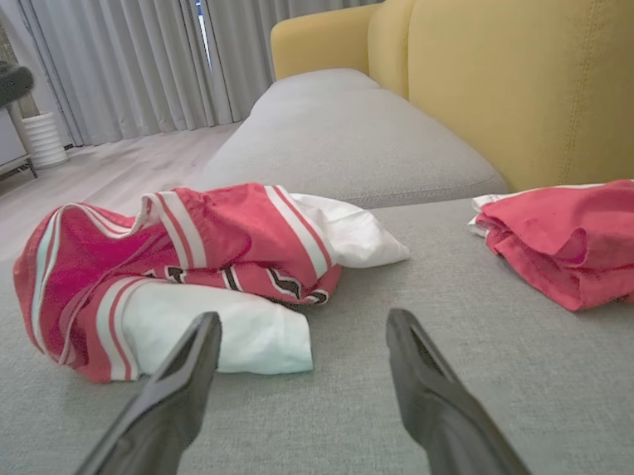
Query: Of the surface at (521, 372) and the surface at (315, 338), which is a longer way from the camera?
A) the surface at (521, 372)
B) the surface at (315, 338)
Result: B) the surface at (315, 338)
Query: What depth does the camera see the surface at (129, 286) at?
A) 42.5 centimeters
B) 12.7 centimeters
C) 77.8 centimeters
D) 23.2 centimeters
Result: D) 23.2 centimeters
Query: the depth at the surface at (330, 372)?
A) 22.7 centimeters
B) 33.2 centimeters
Result: A) 22.7 centimeters
Query: Tell me which of the surface at (436, 10) and the surface at (161, 21) is more distant from the lens.
A) the surface at (161, 21)
B) the surface at (436, 10)
Result: A) the surface at (161, 21)
Query: Depth reading at the surface at (209, 201)?
A) 11.0 centimeters
B) 16.6 centimeters
C) 25.1 centimeters
Result: C) 25.1 centimeters
Query: Say how far the surface at (315, 338) is from the surface at (436, 10).
A) 48.8 centimeters
B) 115.3 centimeters
C) 75.0 centimeters
Result: B) 115.3 centimeters
